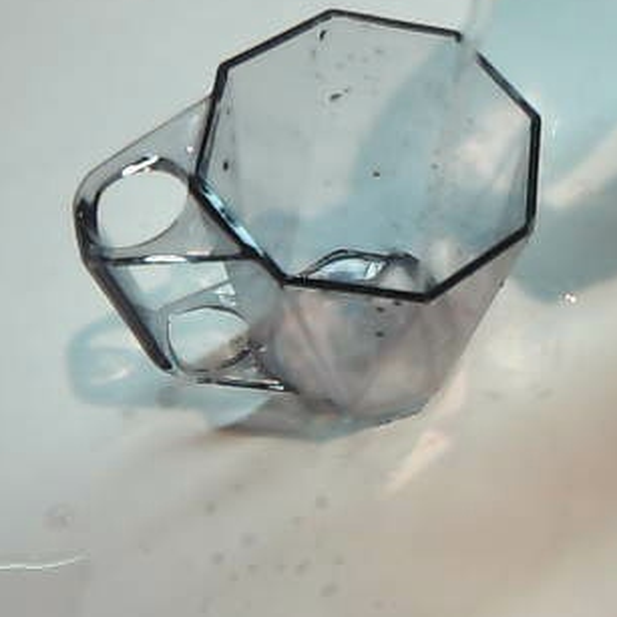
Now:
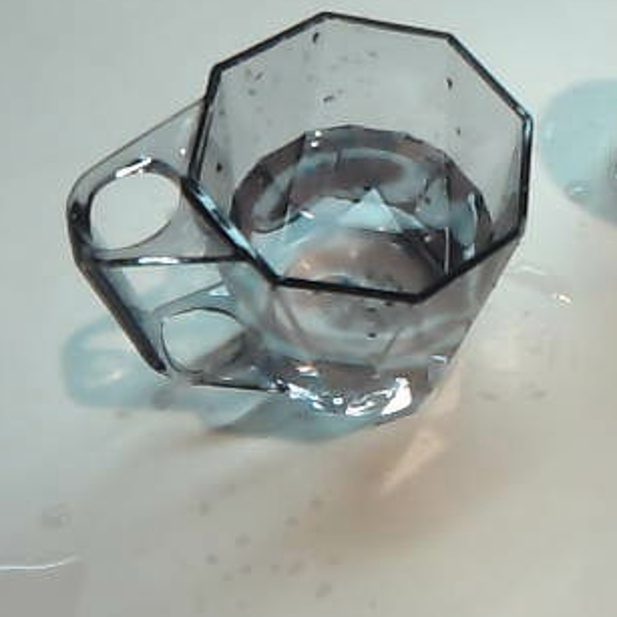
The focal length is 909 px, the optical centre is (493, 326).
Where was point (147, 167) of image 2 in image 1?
[154, 165]
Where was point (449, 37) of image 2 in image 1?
[456, 34]
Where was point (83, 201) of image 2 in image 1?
[90, 200]
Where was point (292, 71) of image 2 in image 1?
[300, 70]
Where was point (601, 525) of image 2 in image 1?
[605, 525]
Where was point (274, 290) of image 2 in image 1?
[281, 289]
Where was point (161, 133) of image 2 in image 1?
[168, 131]
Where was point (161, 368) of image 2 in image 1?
[167, 367]
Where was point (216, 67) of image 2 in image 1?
[222, 64]
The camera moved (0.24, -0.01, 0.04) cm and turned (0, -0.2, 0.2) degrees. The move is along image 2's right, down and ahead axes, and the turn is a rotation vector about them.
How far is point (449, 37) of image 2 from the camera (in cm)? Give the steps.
Same point in image 1: (456, 34)
Lens distortion: small
Corrected for the turn = (456, 34) rotated by (0, 0.2, -0.2) degrees = (458, 34)
Parallax in x = 458 - 449 = 9 px, too small to triangulate
Estimated depth ~ 22.4 cm
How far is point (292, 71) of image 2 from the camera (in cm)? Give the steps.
Same point in image 1: (300, 70)
Lens distortion: small
Corrected for the turn = (300, 70) rotated by (0, 0.2, -0.2) degrees = (302, 71)
Parallax in x = 302 - 292 = 10 px
Pixels from centre = 302 - 493 = -191 px
Depth = (focal length * move right - pixels from centre * move ahead) / parallax = (909 * 0.24 - (-191) * 0.04) / 10 = (218.16 - (-7.64)) / 10 = 225.8 / 10 = 22.6 cm
